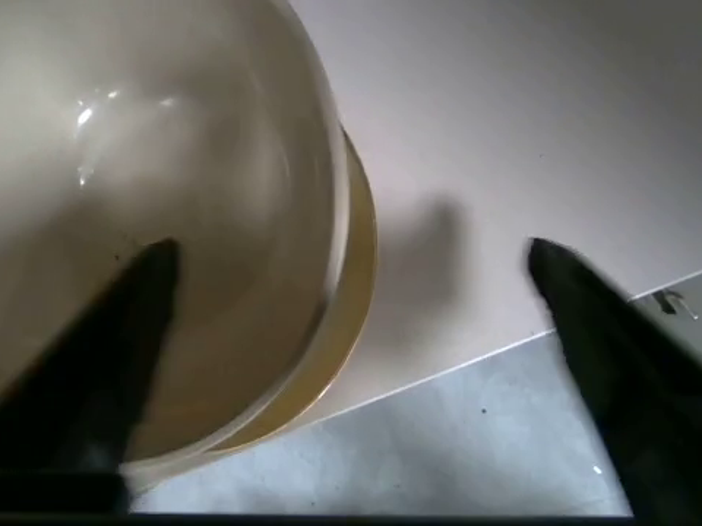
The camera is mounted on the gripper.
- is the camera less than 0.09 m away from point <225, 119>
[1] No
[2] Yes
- [1]
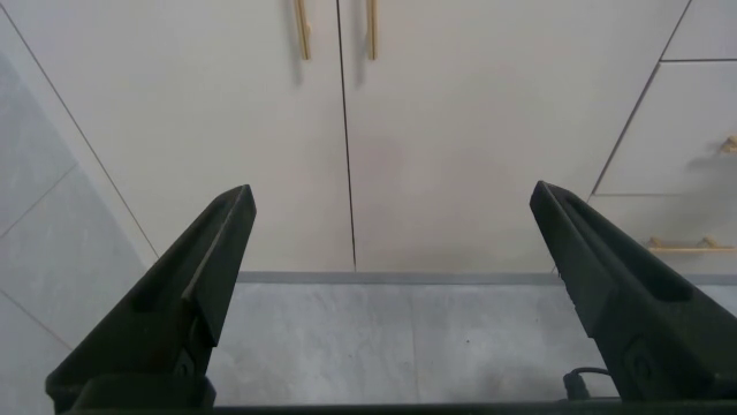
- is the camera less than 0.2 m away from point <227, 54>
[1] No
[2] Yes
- [1]
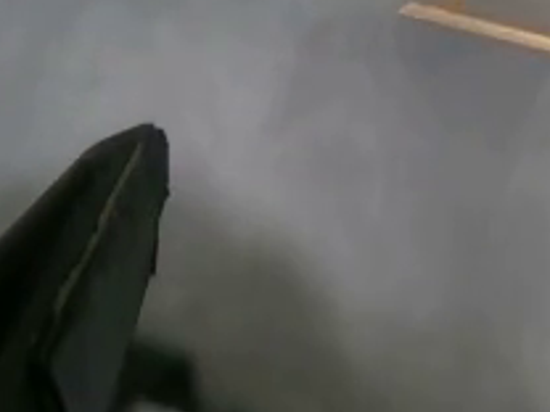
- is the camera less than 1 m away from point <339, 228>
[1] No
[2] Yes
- [2]
